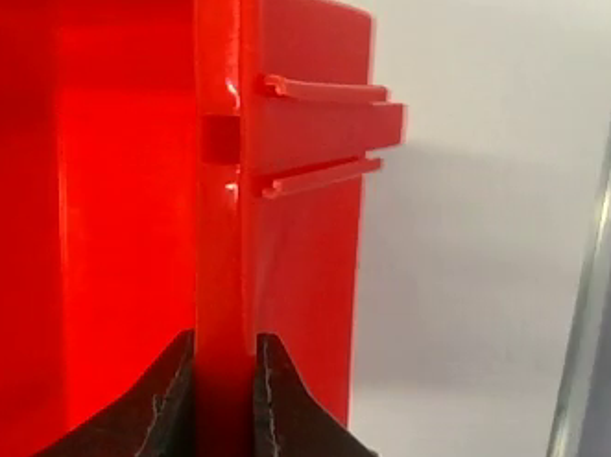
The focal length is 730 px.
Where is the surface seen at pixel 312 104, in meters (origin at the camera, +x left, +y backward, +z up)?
(-0.001, -0.137, 0.023)

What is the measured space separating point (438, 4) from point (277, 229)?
0.243m

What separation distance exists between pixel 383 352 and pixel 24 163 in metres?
0.200

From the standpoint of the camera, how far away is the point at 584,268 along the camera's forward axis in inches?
14.59

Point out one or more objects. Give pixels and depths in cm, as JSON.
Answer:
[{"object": "metal rail", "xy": [610, 225], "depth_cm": 37.7}, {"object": "bin wall", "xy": [226, 188], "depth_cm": 11.2}]

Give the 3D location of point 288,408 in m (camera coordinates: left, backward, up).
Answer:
(0.002, -0.100, -0.025)

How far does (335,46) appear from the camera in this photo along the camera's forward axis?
166 mm

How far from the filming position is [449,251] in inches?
13.86

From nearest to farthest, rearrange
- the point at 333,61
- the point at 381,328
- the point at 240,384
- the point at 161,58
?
the point at 240,384, the point at 333,61, the point at 161,58, the point at 381,328

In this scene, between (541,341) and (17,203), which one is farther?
(541,341)

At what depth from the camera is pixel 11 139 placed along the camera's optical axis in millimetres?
200

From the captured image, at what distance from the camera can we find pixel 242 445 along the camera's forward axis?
0.119m

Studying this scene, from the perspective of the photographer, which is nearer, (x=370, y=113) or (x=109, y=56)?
(x=370, y=113)

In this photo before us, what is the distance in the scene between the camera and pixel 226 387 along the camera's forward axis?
0.386ft

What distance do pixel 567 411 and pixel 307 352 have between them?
24.0 cm

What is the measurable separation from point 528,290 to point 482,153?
0.071 meters

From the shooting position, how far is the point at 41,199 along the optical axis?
21.2cm

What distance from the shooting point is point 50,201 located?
21.5 cm
